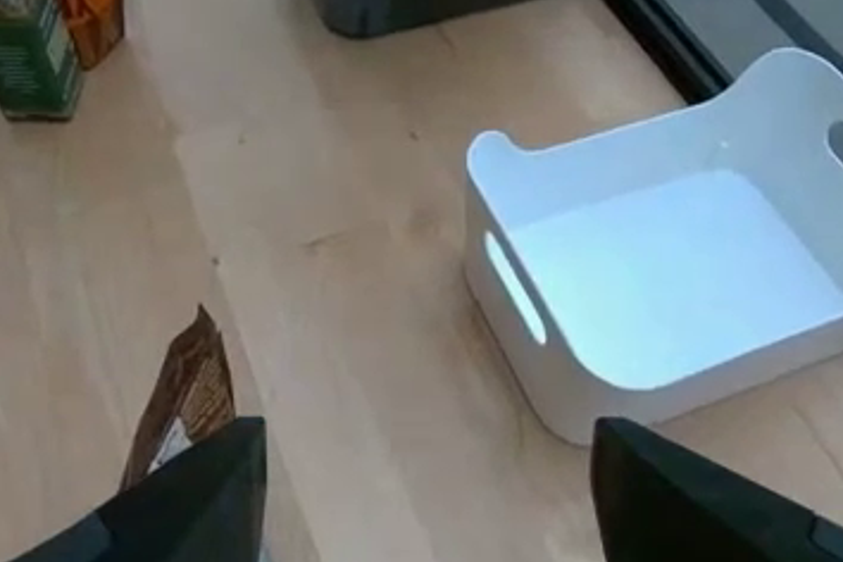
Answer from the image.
Looking at this photo, what's the depth of the brown-orange packet at [189, 406]? Round it.
10 inches
I'm aiming for the brown-orange packet at [189, 406]: left or right from here?
left
